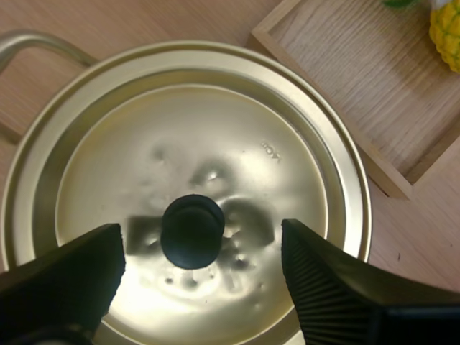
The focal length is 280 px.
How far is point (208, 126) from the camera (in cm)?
13.1
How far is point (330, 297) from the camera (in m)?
0.07
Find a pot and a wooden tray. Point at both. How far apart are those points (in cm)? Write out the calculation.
Pot: pixel (162, 122), depth ≈ 12.9 cm
Wooden tray: pixel (368, 53), depth ≈ 20.2 cm
Difference across the image ≈ 14.5 cm
Depth difference = 20.2 - 12.9 = 7.3 cm
Distance = sqrt(difference across the image^2 + depth difference^2) = sqrt(14.5^2 + 7.3^2) = 16.2 cm
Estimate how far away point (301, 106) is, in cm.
13.3
